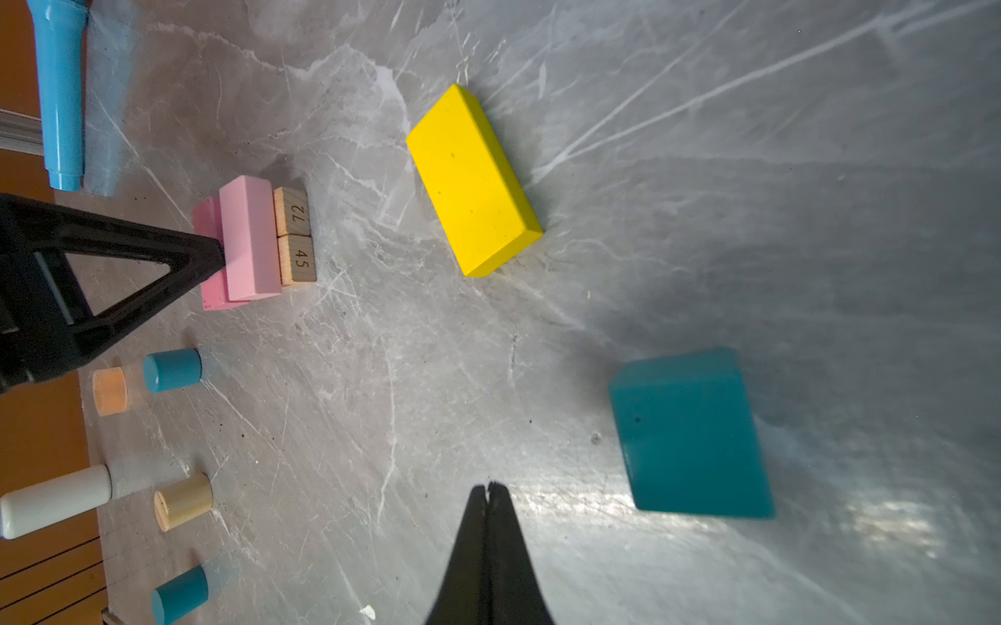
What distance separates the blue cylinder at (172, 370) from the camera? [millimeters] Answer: 278 mm.
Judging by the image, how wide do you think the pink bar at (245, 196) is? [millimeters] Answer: 29 mm.
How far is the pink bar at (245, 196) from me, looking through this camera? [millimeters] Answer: 184 mm.
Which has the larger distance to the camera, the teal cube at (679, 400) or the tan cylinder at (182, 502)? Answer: The tan cylinder.
